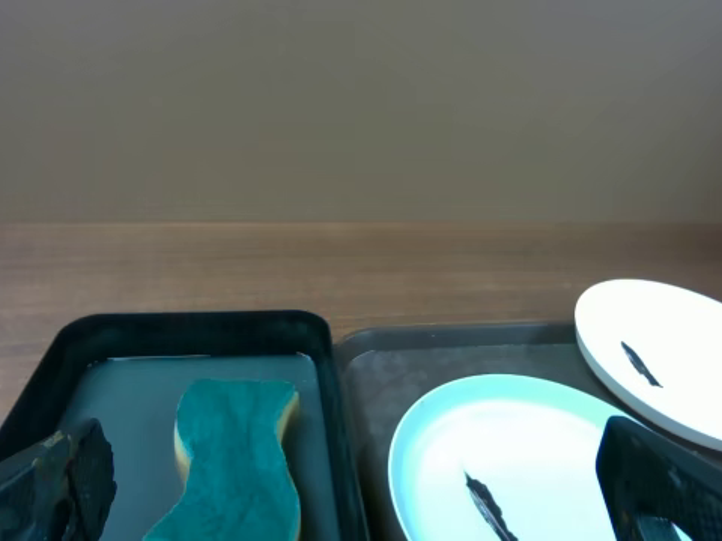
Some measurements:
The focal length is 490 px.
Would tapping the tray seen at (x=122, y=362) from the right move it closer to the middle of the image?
no

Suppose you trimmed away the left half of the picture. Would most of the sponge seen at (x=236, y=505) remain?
no

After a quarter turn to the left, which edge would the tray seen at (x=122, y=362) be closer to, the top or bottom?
bottom

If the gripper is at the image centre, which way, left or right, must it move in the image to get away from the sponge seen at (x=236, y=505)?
right

